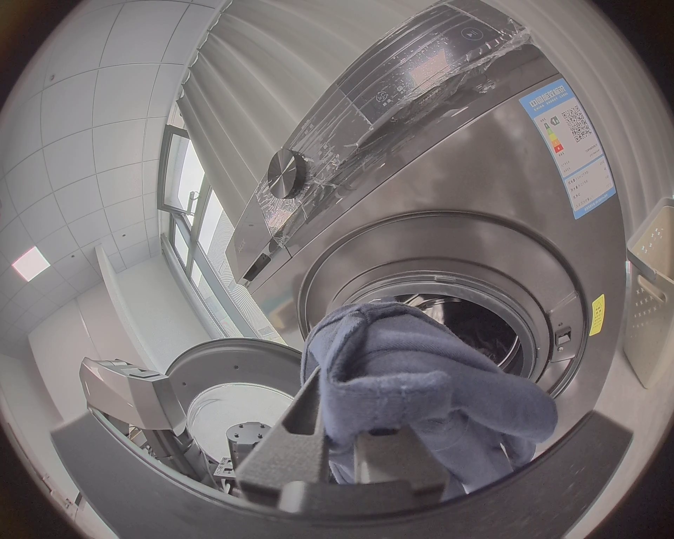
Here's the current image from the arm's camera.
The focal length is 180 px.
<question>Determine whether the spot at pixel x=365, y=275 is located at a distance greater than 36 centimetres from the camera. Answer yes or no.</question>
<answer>No</answer>
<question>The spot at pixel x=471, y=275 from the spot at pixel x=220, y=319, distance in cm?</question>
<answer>356.0</answer>
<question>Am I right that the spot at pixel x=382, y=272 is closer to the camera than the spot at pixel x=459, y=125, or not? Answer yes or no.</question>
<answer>No</answer>
